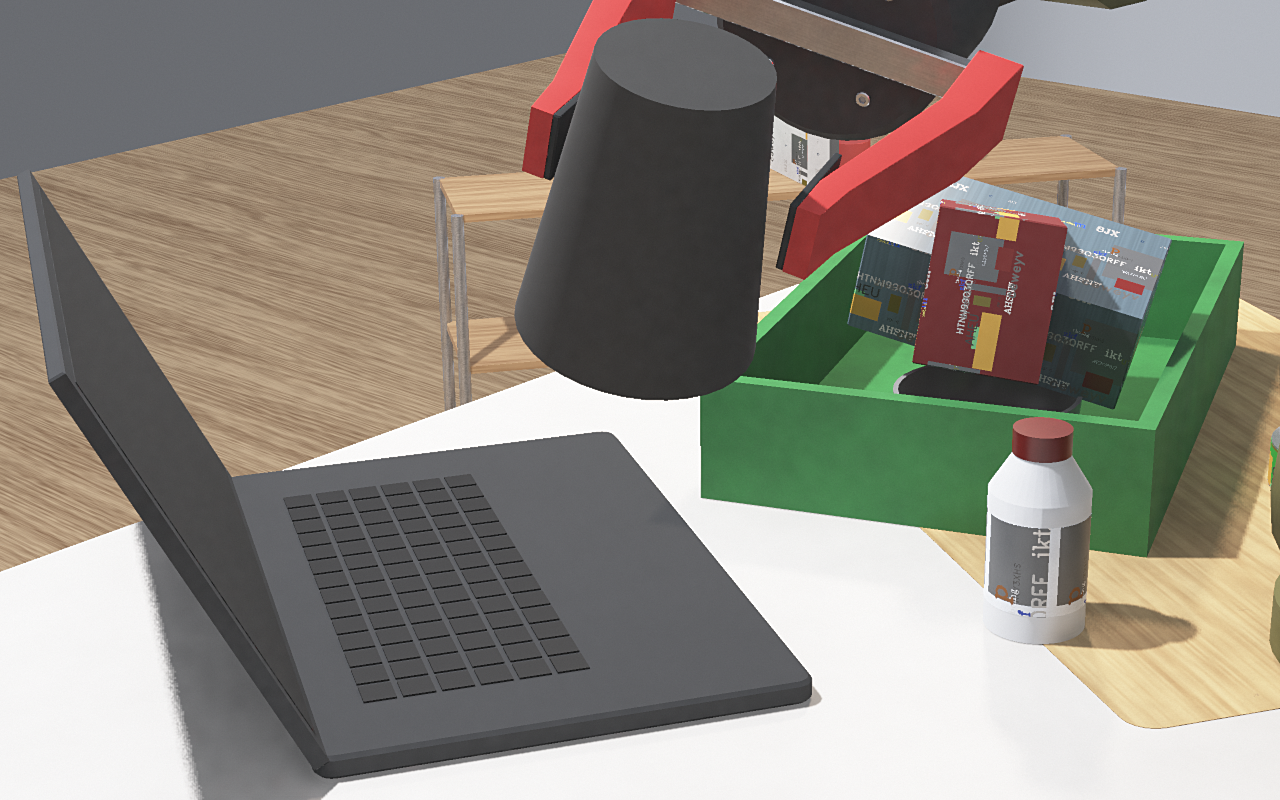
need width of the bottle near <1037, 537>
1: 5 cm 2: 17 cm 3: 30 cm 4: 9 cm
1
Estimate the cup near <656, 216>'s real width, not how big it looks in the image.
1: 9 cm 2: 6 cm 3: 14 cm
2
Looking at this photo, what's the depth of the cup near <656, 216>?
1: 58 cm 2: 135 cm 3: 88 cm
1
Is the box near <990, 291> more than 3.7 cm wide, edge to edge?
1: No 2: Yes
2
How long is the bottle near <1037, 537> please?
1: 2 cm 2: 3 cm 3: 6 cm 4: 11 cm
4
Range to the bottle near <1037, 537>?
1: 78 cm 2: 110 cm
2
